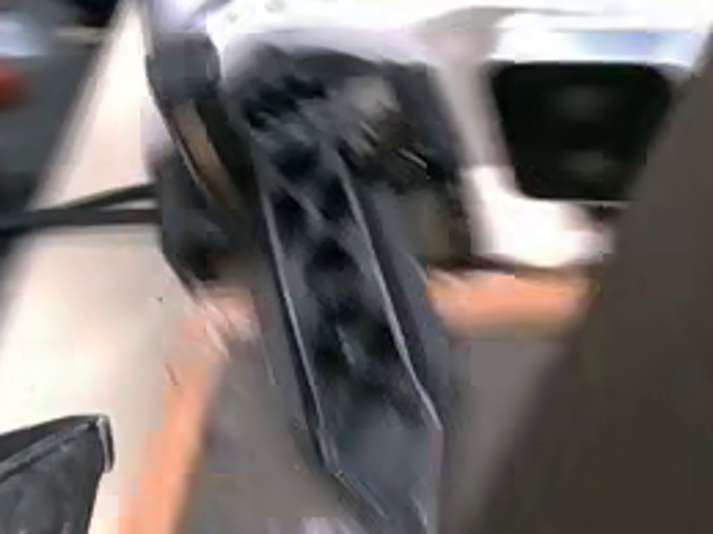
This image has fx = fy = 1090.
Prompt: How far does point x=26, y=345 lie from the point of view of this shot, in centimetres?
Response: 32.4

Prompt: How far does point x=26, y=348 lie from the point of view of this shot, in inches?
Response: 12.7

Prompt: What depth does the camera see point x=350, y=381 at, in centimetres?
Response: 17.8

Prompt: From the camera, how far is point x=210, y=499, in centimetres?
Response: 26.8

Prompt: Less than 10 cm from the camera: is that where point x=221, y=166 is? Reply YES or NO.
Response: NO

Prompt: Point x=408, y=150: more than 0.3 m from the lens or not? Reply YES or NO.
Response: NO

